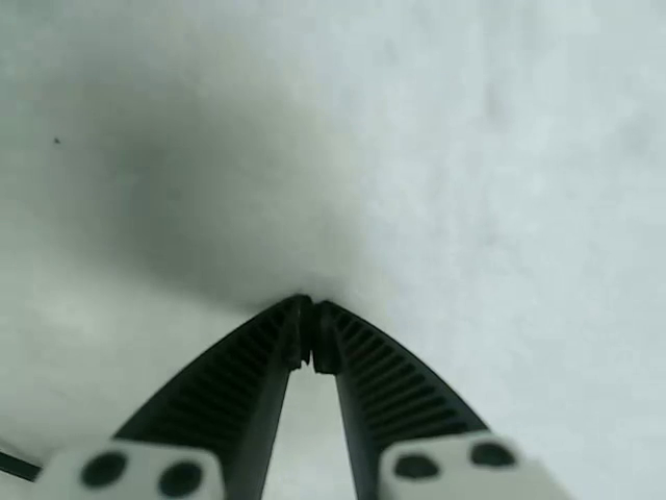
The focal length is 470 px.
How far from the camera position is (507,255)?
0.141 meters

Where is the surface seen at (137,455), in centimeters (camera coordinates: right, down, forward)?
(-2.9, 3.3, 7.3)

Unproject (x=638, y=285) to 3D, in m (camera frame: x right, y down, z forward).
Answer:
(0.094, 0.013, 0.144)

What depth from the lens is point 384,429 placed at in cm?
8.7

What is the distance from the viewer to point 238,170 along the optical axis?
0.127 m

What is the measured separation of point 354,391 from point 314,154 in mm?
61

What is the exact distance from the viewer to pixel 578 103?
11.9 cm

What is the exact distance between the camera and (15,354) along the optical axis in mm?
161

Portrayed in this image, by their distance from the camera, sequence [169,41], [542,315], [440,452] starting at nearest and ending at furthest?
1. [440,452]
2. [169,41]
3. [542,315]

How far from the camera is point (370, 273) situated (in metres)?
0.144

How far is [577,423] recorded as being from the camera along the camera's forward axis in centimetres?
17.5

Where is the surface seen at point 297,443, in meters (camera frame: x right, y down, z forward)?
(-0.012, 0.074, 0.177)

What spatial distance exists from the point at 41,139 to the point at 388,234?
0.097 m

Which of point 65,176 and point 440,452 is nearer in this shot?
point 440,452

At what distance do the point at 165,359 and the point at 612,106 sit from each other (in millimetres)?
152

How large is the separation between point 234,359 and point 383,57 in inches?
3.08

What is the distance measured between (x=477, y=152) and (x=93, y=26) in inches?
3.90

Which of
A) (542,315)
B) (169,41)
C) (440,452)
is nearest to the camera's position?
(440,452)

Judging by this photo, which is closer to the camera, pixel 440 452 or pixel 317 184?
pixel 440 452

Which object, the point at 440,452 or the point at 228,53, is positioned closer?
the point at 440,452

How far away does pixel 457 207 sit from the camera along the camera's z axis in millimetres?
133

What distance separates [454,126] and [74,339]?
0.138 meters

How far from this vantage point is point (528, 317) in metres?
0.152
